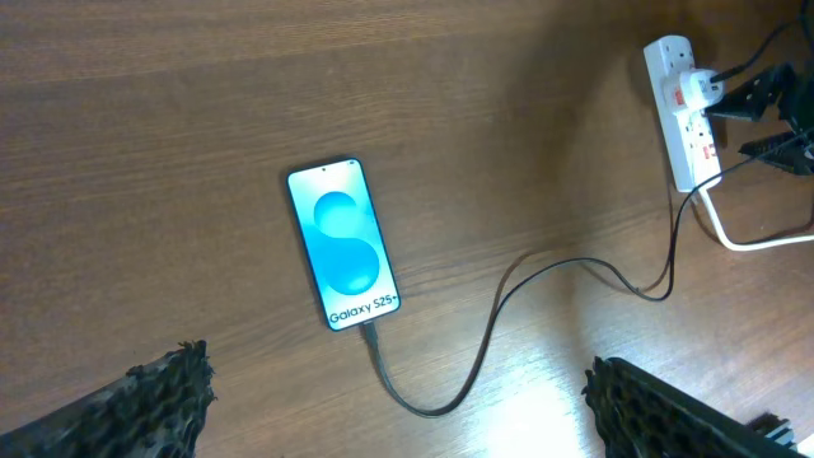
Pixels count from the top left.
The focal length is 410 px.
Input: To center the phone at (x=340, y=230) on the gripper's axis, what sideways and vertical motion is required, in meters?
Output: Go 0.065m left and 0.106m down.
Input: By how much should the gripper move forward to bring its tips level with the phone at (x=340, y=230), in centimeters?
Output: 29.0cm or so.
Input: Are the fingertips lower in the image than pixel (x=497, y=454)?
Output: No.
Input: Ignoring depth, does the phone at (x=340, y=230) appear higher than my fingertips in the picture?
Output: Yes.
